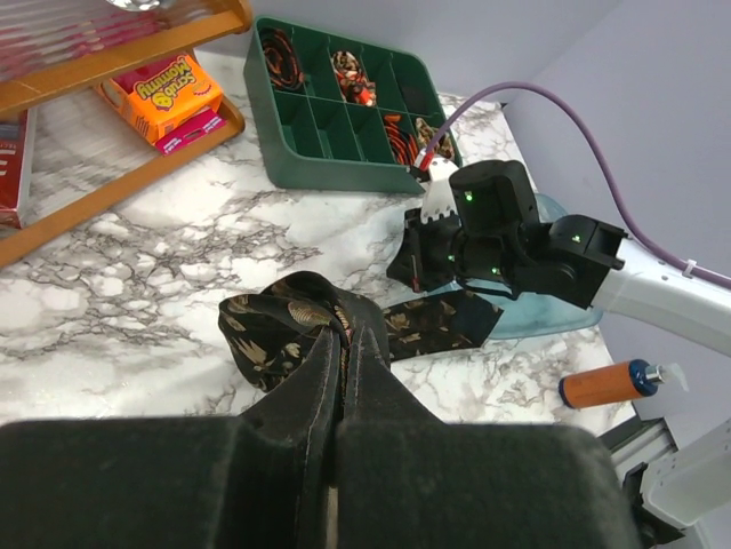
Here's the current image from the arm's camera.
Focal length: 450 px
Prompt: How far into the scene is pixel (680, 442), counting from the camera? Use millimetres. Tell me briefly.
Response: Judging by eye, pixel (680, 442) is 835 millimeters from the camera.

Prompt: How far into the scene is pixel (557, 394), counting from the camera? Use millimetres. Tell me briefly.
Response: Judging by eye, pixel (557, 394) is 743 millimeters from the camera.

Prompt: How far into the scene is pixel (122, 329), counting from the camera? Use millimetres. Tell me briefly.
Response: Judging by eye, pixel (122, 329) is 453 millimeters from the camera.

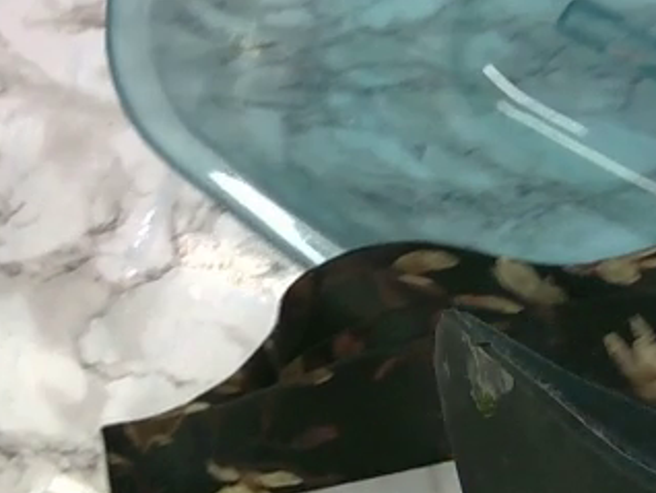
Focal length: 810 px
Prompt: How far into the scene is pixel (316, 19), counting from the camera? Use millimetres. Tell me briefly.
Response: Judging by eye, pixel (316, 19) is 344 millimeters from the camera.

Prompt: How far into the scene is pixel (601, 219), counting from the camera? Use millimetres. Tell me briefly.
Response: Judging by eye, pixel (601, 219) is 292 millimeters from the camera.

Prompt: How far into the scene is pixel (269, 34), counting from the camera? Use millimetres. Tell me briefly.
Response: Judging by eye, pixel (269, 34) is 349 millimeters from the camera.

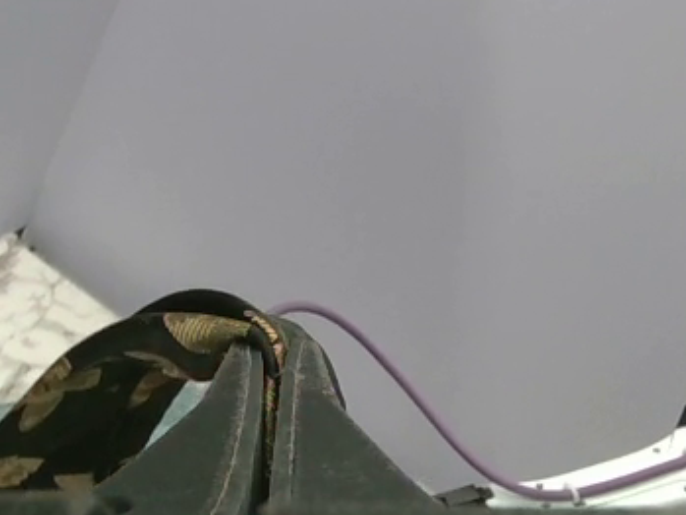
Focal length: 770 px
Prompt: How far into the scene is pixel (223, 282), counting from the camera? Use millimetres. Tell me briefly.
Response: Judging by eye, pixel (223, 282) is 1042 millimeters from the camera.

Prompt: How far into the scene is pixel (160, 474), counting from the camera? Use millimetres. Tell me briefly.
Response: Judging by eye, pixel (160, 474) is 80 millimeters from the camera.

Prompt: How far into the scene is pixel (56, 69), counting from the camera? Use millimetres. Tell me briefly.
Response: Judging by eye, pixel (56, 69) is 937 millimeters from the camera.

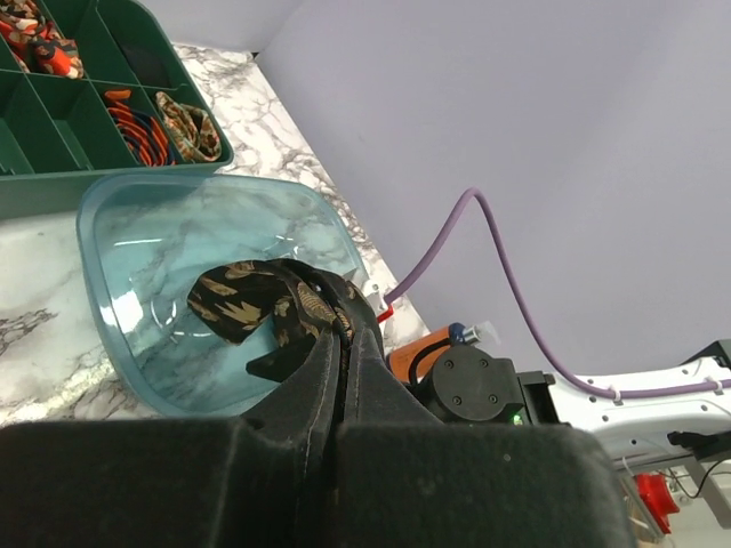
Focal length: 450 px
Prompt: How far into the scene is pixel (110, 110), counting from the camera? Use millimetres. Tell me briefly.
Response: Judging by eye, pixel (110, 110) is 471 millimeters from the camera.

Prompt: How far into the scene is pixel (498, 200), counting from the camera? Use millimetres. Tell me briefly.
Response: Judging by eye, pixel (498, 200) is 813 millimeters from the camera.

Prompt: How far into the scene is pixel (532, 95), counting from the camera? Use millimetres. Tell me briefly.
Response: Judging by eye, pixel (532, 95) is 732 millimeters from the camera.

